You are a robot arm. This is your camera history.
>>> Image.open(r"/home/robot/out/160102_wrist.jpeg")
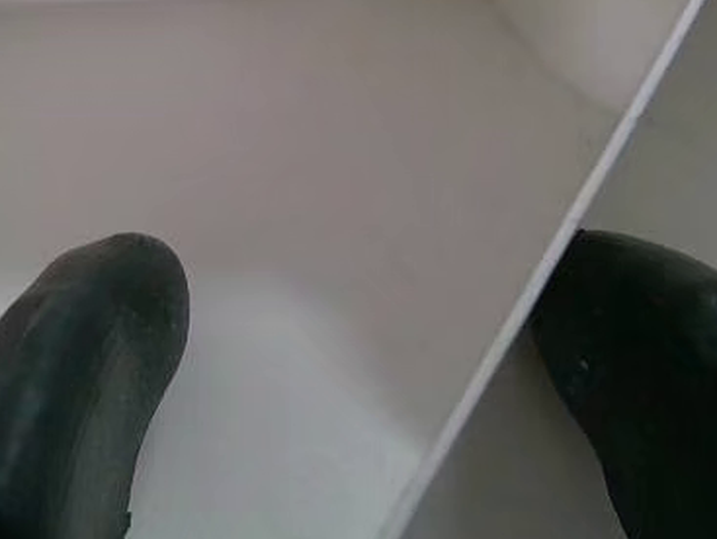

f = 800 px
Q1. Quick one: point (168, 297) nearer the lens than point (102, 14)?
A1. Yes

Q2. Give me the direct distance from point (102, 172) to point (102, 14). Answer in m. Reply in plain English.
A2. Around 0.043 meters, point to point.

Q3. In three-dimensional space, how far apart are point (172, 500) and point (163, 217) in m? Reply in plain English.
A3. Approximately 0.044 meters.

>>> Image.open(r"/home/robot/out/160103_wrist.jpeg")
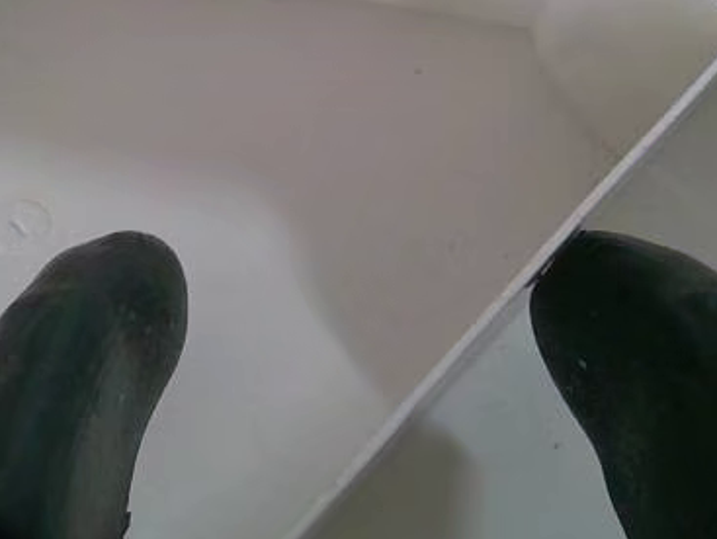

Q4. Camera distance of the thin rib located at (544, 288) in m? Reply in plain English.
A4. Roughly 0.098 meters.

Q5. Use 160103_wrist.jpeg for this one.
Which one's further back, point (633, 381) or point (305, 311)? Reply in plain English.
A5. Point (305, 311) lies farther out.

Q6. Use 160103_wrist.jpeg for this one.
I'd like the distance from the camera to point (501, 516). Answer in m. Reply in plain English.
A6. 0.106 meters.

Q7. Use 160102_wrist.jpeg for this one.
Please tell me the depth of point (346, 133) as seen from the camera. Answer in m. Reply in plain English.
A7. Its depth is about 0.124 meters.

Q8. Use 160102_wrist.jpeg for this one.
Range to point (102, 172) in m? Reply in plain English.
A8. About 0.125 meters from the camera.

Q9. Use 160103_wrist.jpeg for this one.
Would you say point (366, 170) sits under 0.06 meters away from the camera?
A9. No

